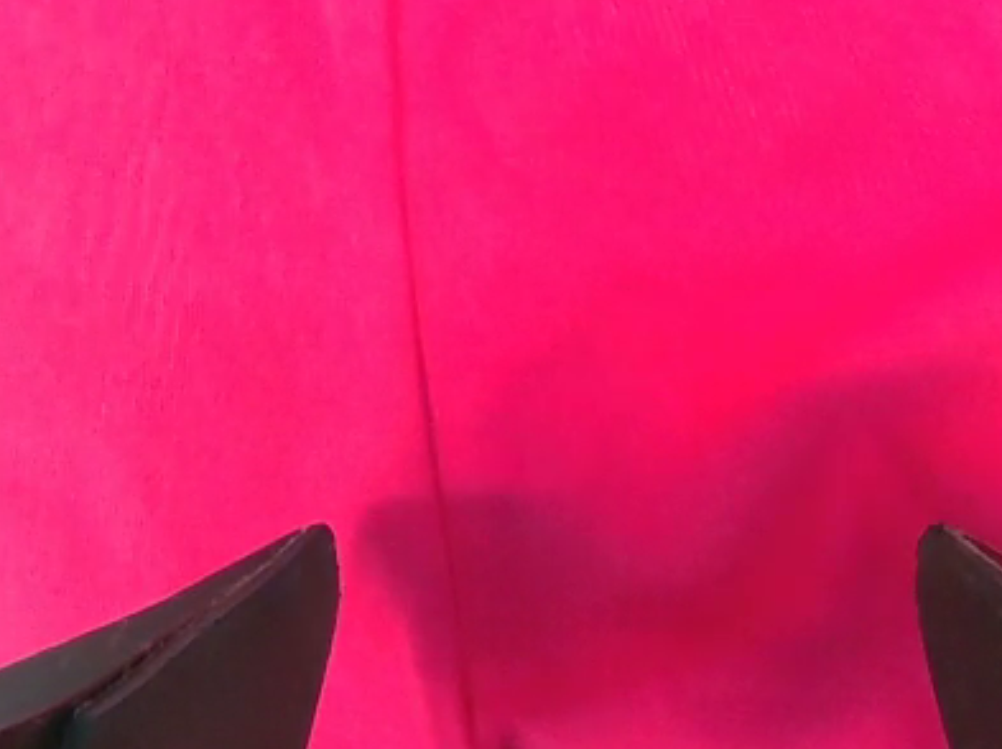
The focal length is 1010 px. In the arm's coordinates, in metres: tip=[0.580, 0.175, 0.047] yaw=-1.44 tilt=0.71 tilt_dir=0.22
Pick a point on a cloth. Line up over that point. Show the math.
Cloth: at (636, 133)
Where the gripper would land: (631, 520)
Gap right in the image: about 0.001 m
Gap up in the image: about 0.061 m
Image right, in the arm's axes = (cos(yaw), sin(yaw)) = (cos(-1.44), sin(-1.44)) = (0.130, -0.991)
Image up, in the arm's axes = (-sin(yaw), cos(yaw)) = (0.991, 0.130)
Move = gap right * image right + gap up * image up = 0.001 * (0.130, -0.991) + 0.061 * (0.991, 0.130) = (0.061, 0.007) m
New position = tip + move = (0.580, 0.175) + (0.061, 0.007) = (0.641, 0.182) m
Distance to move = sqrt(0.061^2 + 0.007^2) = 0.061 m
Lined up already (within 0.02 m)? 0.061 >= 0.02, so no
